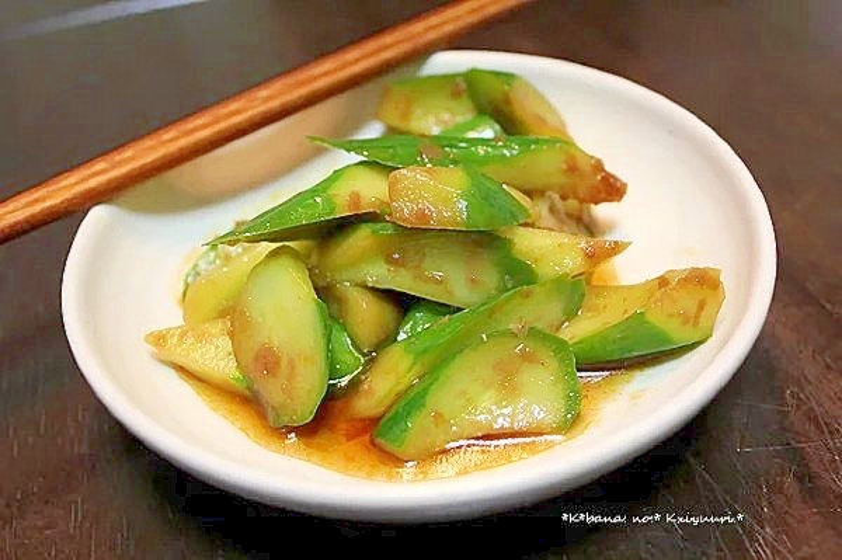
(1) From where this photo was taken, how far away is the cucumber slice at 498,160? Answer in cm.
Solution: 37.2
(2) Given 20 centimeters, is the surface at 402,472 nearer the camera than that? Yes or no?
Solution: No.
(3) Let me check the distance from the surface at 550,192 to the cucumber slice at 498,160. Answer in cm.
Solution: 1.4
